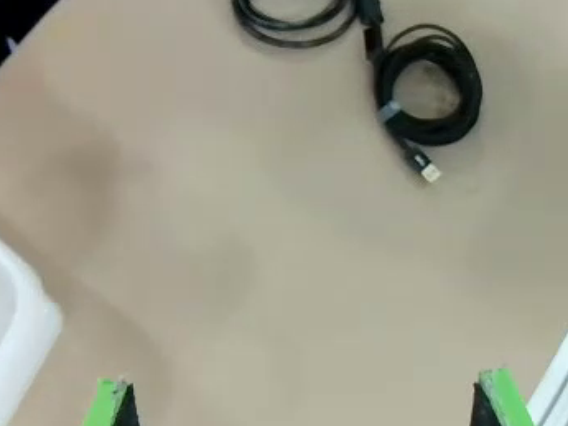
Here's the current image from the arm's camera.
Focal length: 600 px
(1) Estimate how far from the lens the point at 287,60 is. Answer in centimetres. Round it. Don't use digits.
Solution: Fifty-five centimetres
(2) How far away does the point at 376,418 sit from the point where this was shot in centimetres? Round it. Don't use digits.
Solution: Forty-six centimetres
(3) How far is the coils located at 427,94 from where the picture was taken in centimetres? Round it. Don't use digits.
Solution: Fifty-four centimetres
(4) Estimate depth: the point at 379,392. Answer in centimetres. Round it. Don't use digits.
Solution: Forty-seven centimetres
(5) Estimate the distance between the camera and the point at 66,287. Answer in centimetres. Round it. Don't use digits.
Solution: Fifty centimetres
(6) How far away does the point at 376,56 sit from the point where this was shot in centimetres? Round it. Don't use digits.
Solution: Fifty-two centimetres
